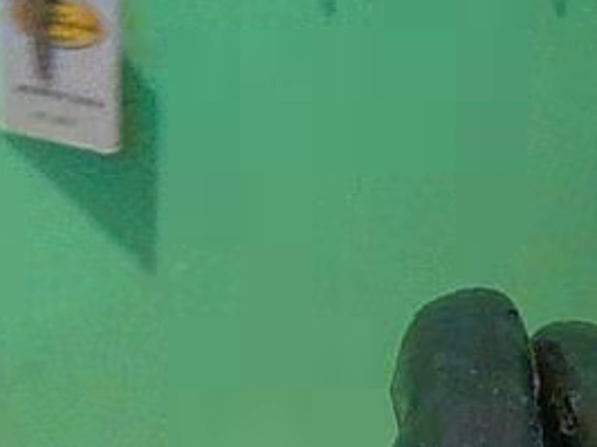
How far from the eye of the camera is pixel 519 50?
34.2cm

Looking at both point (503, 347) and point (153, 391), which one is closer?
point (503, 347)

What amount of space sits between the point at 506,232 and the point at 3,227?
0.656 feet

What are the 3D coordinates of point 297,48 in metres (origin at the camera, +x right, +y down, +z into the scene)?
(0.001, -0.065, 0.344)

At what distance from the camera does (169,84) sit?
350mm

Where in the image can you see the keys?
(50, 25)

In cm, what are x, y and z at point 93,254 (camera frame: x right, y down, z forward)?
(-8.0, 1.3, 38.0)

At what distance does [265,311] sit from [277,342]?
16 millimetres

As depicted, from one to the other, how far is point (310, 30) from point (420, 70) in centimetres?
4.4

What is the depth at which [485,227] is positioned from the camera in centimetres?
37.1

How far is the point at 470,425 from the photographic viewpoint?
0.220 feet

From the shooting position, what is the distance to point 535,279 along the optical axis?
38.0 cm

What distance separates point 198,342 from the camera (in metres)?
0.396

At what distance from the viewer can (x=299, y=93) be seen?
351 mm

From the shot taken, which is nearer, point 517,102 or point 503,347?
point 503,347

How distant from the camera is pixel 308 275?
1.252 ft

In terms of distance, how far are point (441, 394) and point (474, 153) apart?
296 mm
